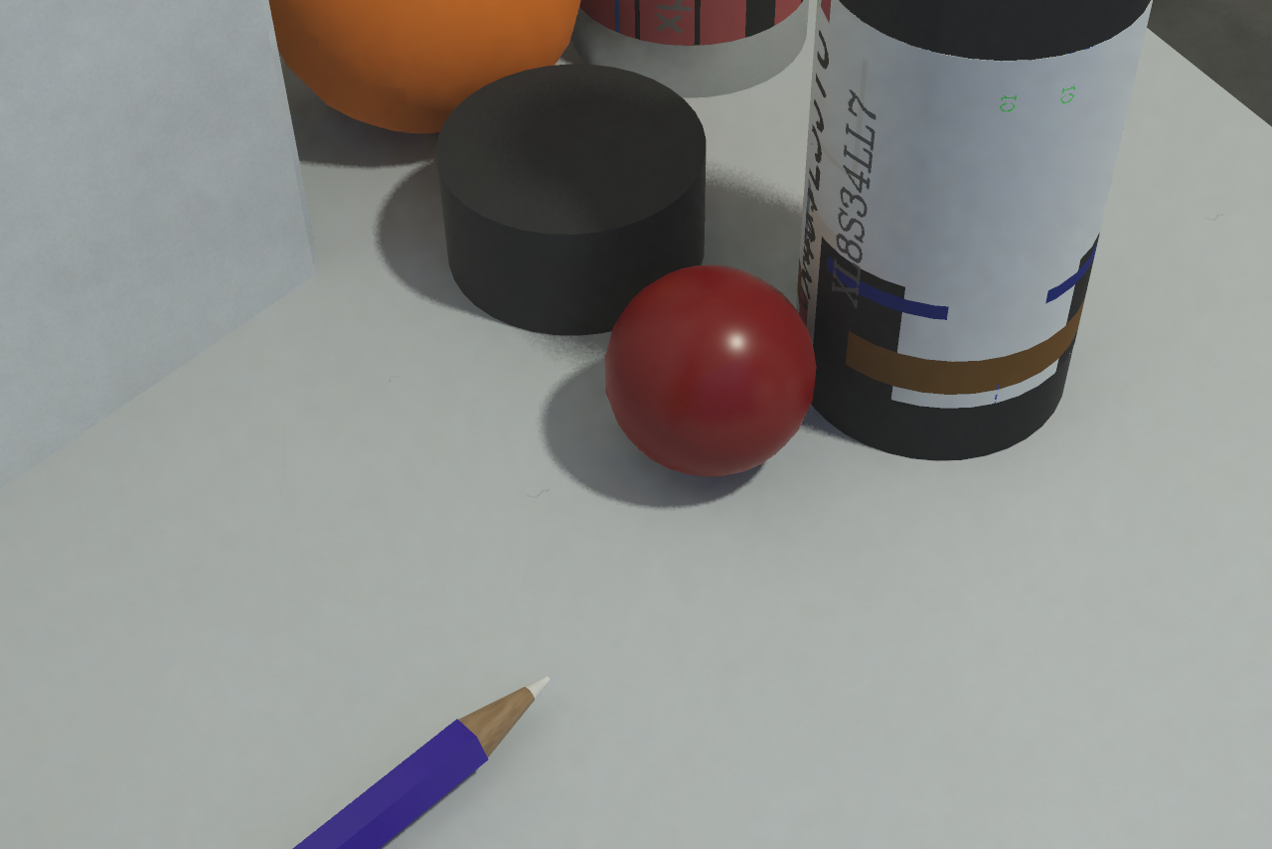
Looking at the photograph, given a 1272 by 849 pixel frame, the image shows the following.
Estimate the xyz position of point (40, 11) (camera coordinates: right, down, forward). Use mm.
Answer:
(-100, -69, 305)

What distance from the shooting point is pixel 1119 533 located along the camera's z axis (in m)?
0.34

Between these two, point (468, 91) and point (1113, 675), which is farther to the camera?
point (468, 91)

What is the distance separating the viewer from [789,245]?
0.40 m

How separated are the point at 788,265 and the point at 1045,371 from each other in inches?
2.74

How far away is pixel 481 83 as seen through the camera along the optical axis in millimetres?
394

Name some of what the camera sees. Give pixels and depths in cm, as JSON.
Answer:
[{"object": "ball", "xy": [710, 371], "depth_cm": 32.4}]

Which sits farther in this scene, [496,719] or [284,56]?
[284,56]

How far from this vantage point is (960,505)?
0.35m

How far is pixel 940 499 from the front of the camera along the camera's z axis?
34.7 cm

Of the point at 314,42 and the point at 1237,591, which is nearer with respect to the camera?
the point at 1237,591

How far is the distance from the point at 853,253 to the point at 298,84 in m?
0.17

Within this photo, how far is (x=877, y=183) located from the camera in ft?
1.02

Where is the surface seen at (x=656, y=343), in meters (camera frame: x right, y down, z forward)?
(0.004, -0.015, 0.327)

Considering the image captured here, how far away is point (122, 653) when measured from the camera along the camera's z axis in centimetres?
32.6

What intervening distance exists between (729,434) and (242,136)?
114mm

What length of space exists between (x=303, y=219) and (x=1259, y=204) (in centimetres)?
20.9

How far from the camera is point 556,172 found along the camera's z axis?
371mm
